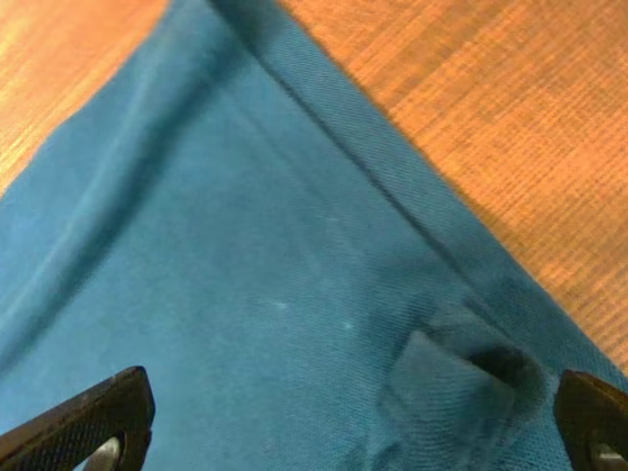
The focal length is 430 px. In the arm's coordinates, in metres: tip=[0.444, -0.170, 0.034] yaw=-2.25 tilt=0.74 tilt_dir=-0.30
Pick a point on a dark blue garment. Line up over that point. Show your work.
Dark blue garment: at (229, 242)
Spot straight below the gripper: (406, 376)
Gap right in the picture ≈ -0.072 m
Gap up in the picture ≈ 0.049 m
Picture right, in the arm's axes = (cos(yaw), sin(yaw)) = (cos(-2.25), sin(-2.25)) = (-0.628, -0.778)
Picture up, in the arm's axes = (-sin(yaw), cos(yaw)) = (0.778, -0.628)
Move = gap right × picture right + gap up × picture up = -0.072 × (-0.628, -0.778) + 0.049 × (0.778, -0.628) = (0.083, 0.025) m
Target = tip + move = (0.444, -0.170) + (0.083, 0.025) = (0.527, -0.145) m
Length of the move = √(0.083² + 0.025²) = 0.087 m
Lined up before moving (within 0.02 m)? 0.087 ≥ 0.02, so no
